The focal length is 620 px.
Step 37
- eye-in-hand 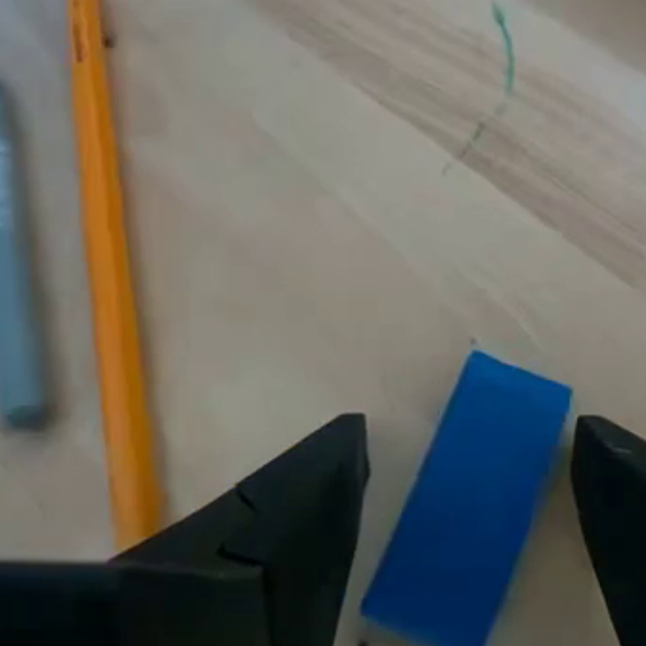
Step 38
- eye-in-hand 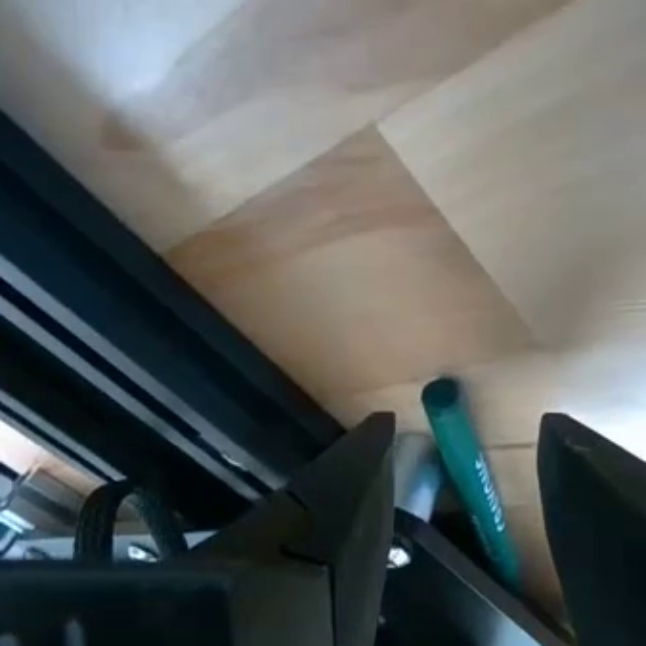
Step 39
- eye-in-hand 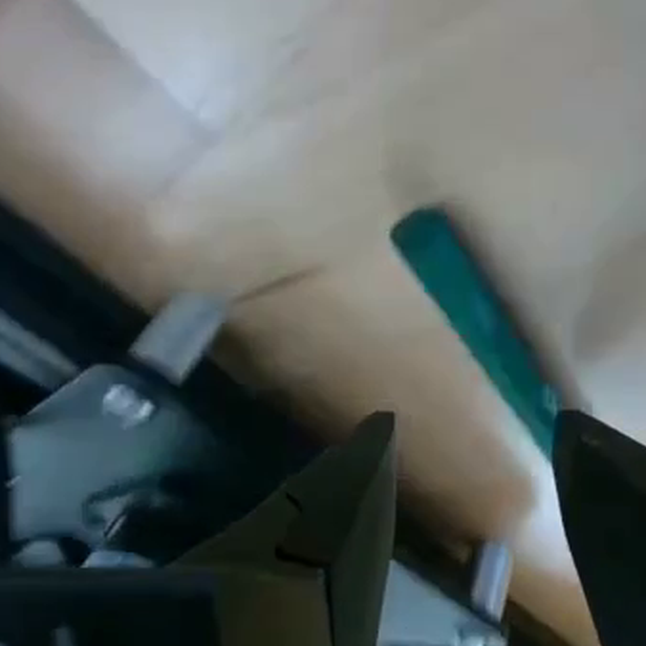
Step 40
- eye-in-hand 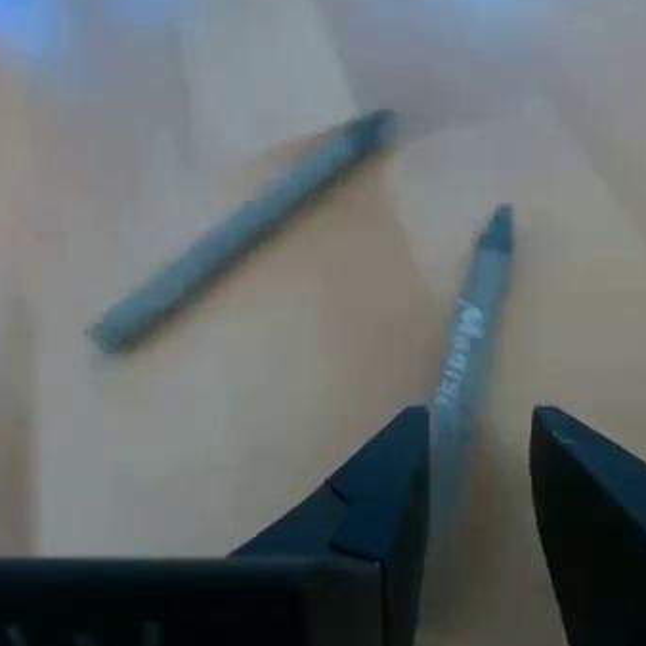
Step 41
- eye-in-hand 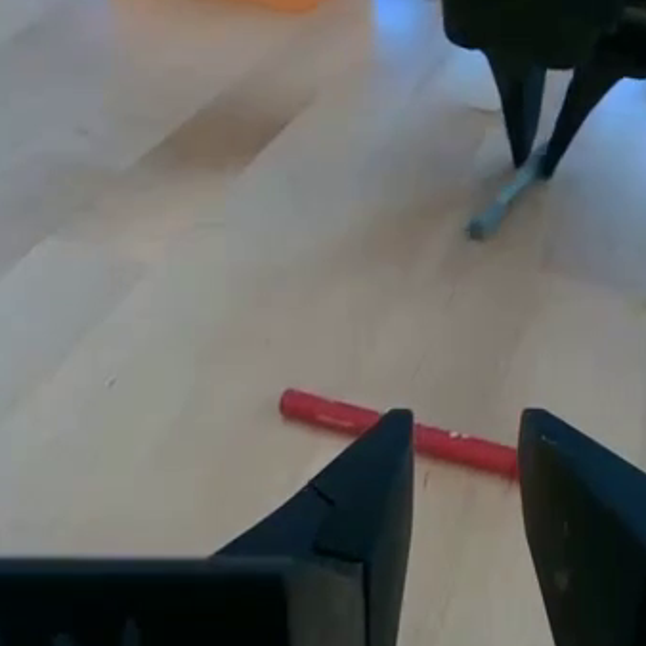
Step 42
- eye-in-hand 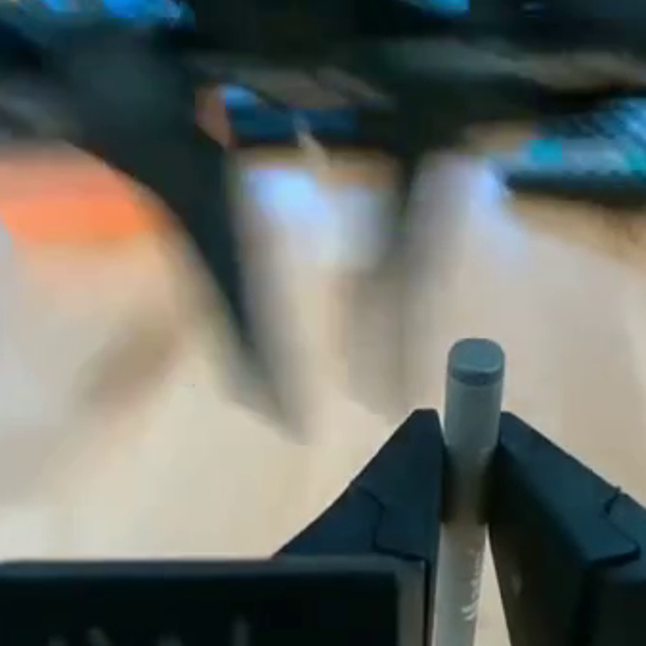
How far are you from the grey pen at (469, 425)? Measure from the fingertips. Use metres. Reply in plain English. The gap is 0.023 m.
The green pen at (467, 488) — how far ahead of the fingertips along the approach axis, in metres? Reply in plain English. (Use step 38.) 0.013 m or so.
